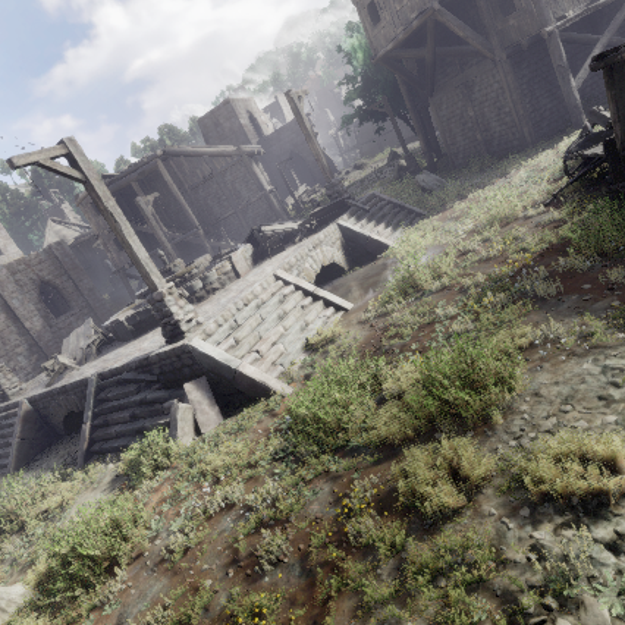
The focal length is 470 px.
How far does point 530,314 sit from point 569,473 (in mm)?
3744

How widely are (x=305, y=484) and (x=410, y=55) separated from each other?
21.6 meters

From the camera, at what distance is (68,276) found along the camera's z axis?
35503 mm

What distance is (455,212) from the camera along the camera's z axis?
53.6 feet

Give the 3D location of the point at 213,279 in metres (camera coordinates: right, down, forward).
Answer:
(-3.21, -1.03, 15.17)

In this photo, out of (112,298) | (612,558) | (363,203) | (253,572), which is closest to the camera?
(612,558)

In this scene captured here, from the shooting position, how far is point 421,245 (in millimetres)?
14055

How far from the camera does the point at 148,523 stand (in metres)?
7.12

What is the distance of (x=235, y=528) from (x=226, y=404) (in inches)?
180

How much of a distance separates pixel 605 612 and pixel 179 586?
4428 millimetres

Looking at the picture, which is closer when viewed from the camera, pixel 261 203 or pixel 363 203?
pixel 363 203

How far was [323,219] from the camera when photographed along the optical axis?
17.7 metres

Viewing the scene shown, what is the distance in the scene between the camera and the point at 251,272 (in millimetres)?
15840

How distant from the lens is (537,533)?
385cm

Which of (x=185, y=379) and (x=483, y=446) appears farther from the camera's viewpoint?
(x=185, y=379)

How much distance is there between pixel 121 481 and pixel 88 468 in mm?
2151

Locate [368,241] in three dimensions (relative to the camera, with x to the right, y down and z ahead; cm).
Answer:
(186, -233, 1578)

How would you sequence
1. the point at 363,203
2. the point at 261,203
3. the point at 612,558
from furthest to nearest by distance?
the point at 261,203
the point at 363,203
the point at 612,558

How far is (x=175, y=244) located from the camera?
33562 millimetres

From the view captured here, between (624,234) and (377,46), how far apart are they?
1833cm

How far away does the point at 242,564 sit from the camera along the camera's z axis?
5.23 m

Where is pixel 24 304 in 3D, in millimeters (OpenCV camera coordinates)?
(-19934, -493, 32194)
